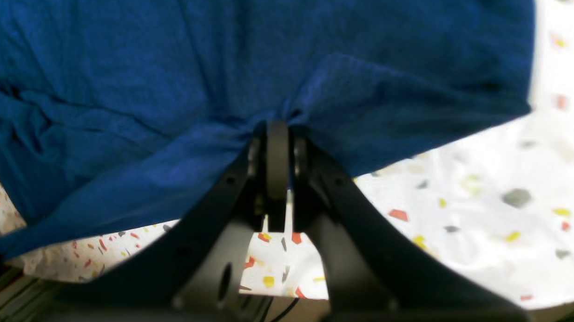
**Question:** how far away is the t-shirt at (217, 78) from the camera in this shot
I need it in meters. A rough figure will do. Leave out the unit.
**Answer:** 0.17

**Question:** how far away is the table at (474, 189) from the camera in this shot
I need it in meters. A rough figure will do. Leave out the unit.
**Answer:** 0.16

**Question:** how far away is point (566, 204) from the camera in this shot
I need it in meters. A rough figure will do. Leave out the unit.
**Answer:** 0.14

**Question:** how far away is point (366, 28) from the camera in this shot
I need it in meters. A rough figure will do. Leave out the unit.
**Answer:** 0.14

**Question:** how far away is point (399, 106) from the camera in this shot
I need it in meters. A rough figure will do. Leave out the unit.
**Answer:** 0.13

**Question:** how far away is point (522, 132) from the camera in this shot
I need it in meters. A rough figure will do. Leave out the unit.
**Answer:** 0.14

